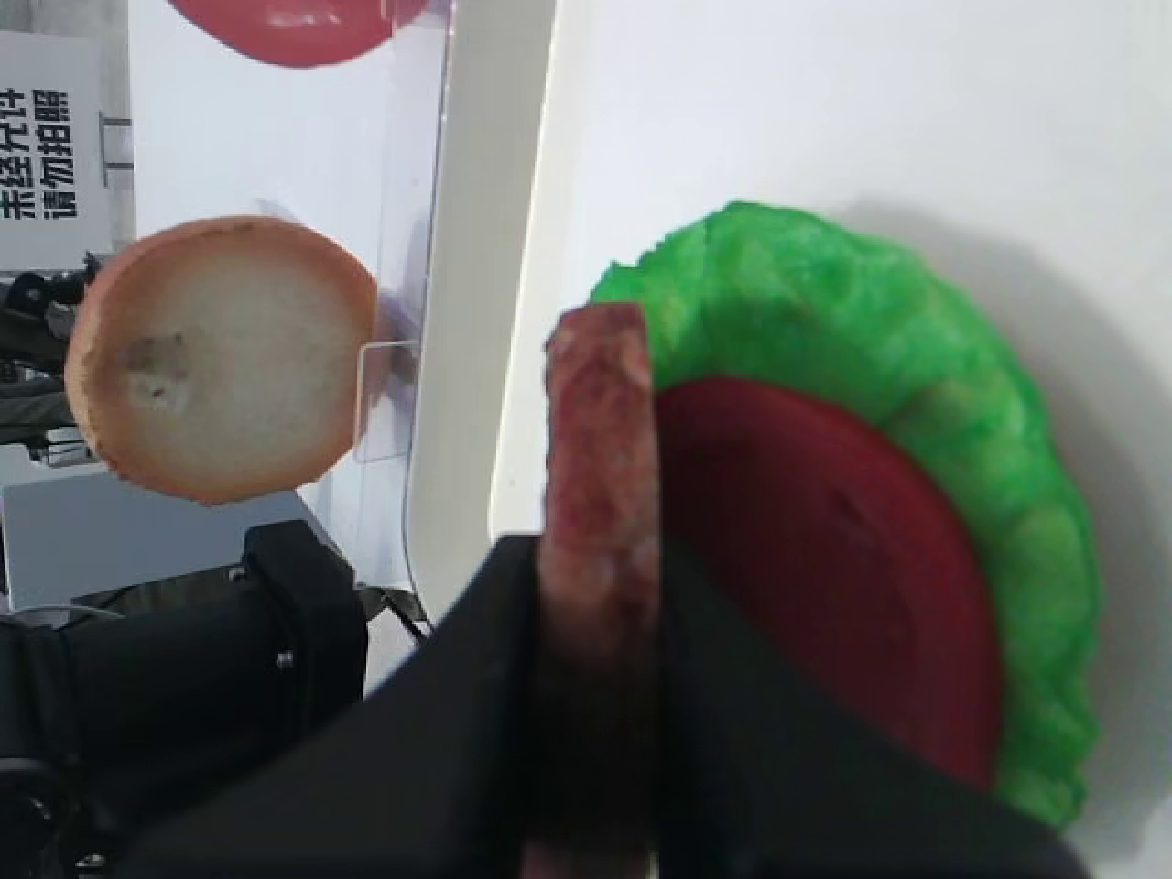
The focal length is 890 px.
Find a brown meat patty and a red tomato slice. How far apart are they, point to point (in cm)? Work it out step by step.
Brown meat patty: pixel (601, 456), depth ≈ 10.5 cm
Red tomato slice: pixel (823, 550), depth ≈ 13.7 cm
Gap across the image ≈ 3.8 cm
Depth gap = 13.7 - 10.5 = 3.2 cm
Total distance = √(gap across the image² + depth gap²) = √(3.8² + 3.2²) = 5.0 cm
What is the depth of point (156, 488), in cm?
28.0
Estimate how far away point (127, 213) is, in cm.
274.9
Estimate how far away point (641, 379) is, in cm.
11.5
